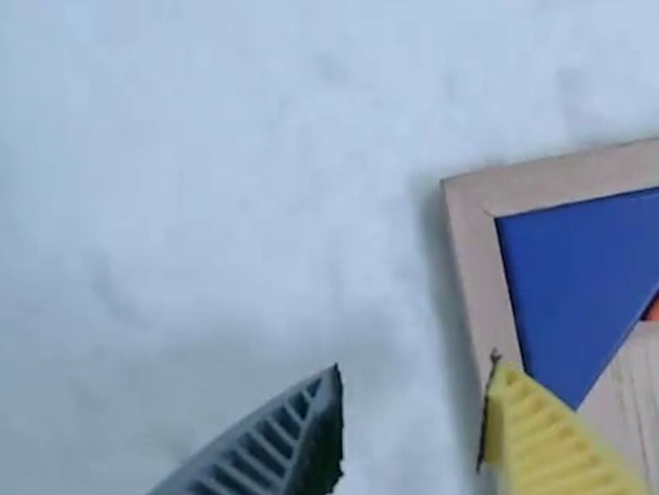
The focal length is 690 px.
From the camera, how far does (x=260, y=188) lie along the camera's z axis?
15.3cm

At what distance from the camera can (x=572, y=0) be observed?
0.484ft

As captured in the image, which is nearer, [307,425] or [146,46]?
[307,425]

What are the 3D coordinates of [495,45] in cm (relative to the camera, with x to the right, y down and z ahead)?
(3.6, -4.4, 14.9)

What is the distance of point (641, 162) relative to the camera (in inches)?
5.41

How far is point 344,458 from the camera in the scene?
14.9 cm

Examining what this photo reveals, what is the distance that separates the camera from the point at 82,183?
0.157 meters

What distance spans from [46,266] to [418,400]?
8.6 cm

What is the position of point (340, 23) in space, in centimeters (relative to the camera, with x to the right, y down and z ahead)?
(0.2, -4.8, 15.2)

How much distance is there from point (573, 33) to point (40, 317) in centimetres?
13.1

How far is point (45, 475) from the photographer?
15.6 centimetres

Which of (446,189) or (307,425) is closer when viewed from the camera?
(307,425)

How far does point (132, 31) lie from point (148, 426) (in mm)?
86

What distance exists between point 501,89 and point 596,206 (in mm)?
33

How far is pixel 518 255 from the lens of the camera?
0.139m

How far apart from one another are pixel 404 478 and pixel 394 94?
8.3 centimetres

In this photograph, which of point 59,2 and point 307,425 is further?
point 59,2

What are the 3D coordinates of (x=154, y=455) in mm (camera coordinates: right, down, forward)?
(-38, 45, 154)

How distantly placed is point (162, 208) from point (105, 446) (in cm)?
5.3

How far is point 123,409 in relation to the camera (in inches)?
6.09

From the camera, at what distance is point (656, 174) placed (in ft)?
0.449
